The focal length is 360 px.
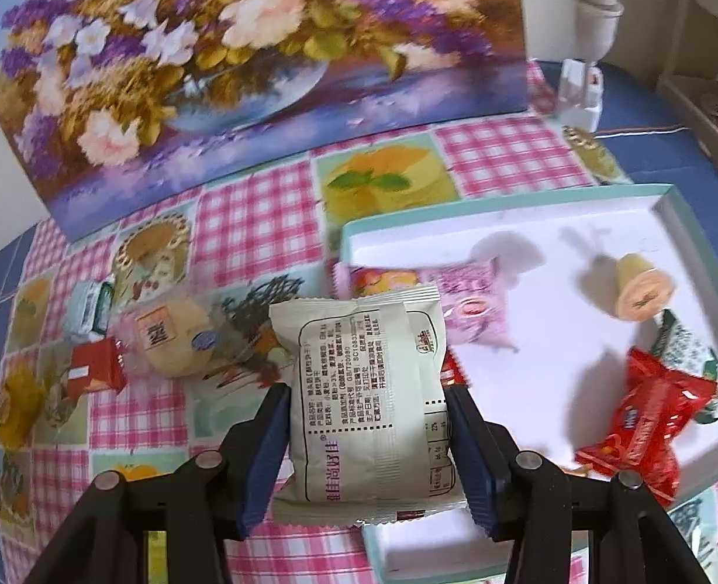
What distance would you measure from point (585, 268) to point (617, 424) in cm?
12.0

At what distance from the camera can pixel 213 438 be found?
22.1 cm

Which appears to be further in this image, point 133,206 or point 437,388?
point 133,206

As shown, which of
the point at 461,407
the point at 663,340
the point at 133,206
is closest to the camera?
the point at 461,407

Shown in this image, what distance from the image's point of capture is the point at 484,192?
0.899ft

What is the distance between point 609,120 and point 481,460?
40.5cm

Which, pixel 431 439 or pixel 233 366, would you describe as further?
pixel 233 366

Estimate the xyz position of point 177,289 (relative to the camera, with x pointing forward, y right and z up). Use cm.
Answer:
(28.7, -15.9, 0.3)

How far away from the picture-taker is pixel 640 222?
23.2 cm

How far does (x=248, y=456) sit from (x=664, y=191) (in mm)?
345

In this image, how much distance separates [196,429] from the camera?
0.741ft

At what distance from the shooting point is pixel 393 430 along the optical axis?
10.1 cm

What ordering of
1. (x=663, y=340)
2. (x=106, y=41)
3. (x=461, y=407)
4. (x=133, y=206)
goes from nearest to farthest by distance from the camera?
1. (x=461, y=407)
2. (x=663, y=340)
3. (x=106, y=41)
4. (x=133, y=206)

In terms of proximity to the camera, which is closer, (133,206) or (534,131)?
(534,131)

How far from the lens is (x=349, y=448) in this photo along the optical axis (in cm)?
9.9

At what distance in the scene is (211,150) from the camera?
321 millimetres

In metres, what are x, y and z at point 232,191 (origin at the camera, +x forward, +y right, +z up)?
(0.330, -0.125, 0.099)

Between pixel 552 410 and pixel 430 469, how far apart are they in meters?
0.14

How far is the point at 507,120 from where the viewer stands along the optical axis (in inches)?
12.31

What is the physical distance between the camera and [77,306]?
273 mm

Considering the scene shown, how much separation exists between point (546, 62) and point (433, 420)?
0.49 m

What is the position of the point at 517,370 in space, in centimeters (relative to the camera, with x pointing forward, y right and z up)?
(20.3, 9.8, -4.8)

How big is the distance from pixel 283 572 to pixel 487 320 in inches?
7.83
